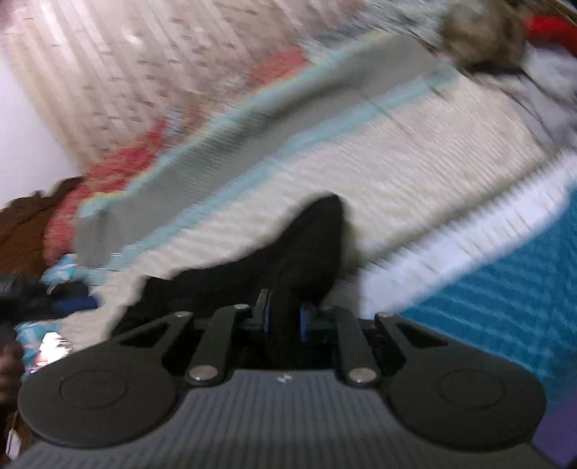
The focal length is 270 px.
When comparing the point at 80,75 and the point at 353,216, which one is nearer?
the point at 353,216

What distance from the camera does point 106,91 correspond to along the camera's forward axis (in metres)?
1.154

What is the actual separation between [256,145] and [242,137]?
69mm

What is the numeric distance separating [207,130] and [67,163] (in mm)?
1312

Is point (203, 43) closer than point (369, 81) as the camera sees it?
No

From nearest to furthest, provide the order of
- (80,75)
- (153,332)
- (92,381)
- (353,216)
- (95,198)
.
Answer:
1. (92,381)
2. (153,332)
3. (353,216)
4. (95,198)
5. (80,75)

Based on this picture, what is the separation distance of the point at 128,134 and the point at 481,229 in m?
1.677

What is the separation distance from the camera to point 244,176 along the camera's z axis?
554 millimetres

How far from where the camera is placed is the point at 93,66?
104.4 cm

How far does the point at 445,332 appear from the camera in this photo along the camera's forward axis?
0.449ft

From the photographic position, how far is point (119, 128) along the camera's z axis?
130.0cm

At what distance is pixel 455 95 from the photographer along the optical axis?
306 mm

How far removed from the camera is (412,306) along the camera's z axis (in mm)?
164

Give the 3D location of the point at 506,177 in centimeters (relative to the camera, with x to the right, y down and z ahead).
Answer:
(19.6, -5.0, 17.5)

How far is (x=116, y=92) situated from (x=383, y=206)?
1.594 metres

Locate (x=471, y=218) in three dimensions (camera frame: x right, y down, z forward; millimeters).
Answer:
(148, -12, 176)

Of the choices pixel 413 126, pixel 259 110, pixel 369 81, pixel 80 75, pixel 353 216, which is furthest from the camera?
pixel 80 75

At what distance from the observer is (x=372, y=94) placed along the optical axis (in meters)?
0.485

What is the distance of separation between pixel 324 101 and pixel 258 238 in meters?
0.419

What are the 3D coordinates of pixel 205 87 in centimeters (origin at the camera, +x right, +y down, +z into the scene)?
(-40.8, -76.1, 122.0)

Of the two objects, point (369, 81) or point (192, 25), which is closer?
point (369, 81)

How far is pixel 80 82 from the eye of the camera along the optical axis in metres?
1.085

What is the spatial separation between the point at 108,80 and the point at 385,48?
1.446 metres
